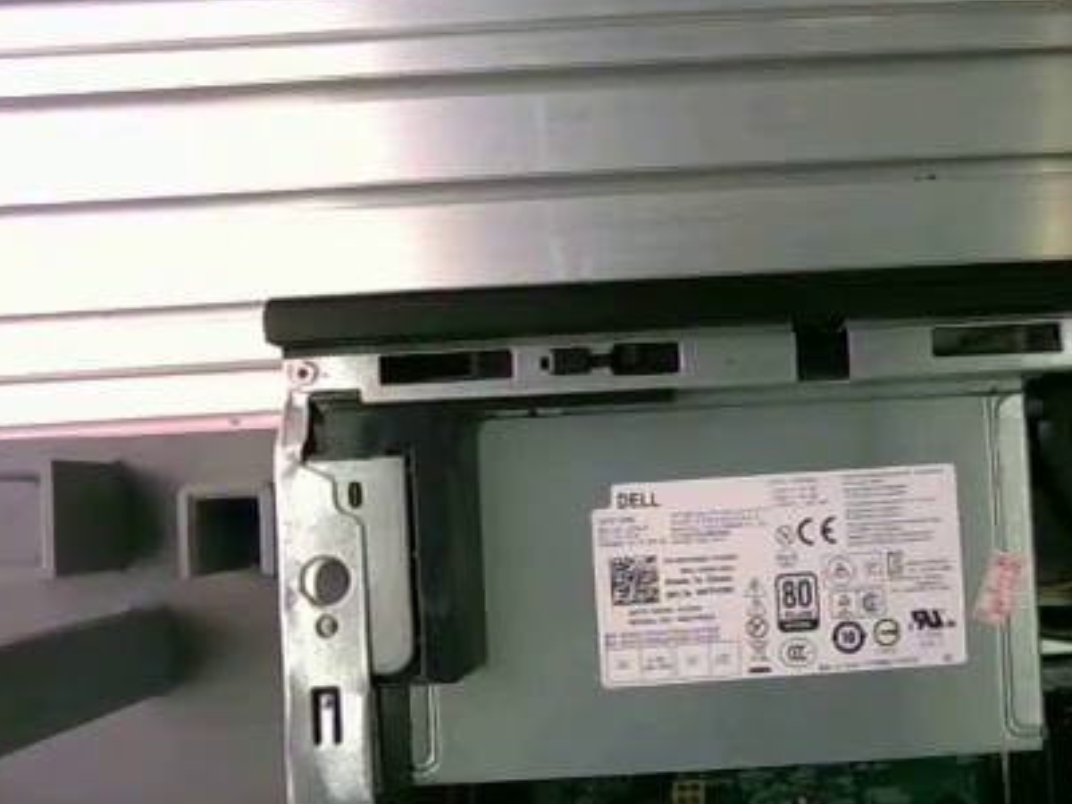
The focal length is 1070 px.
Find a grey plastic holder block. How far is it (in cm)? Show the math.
Location: (84, 518)
Opposite edges: (38, 468), (43, 580)
Size in pixels = sqrt((43 - 38)**2 + (580 - 468)**2) = 112 px
True size ~ 3.6 cm
Distance = focal length * true size / size in pixels = 1070 * 3.6 / 112 = 34.4 cm
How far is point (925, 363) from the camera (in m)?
0.22
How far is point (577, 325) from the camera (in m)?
0.21
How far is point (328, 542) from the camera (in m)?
0.21
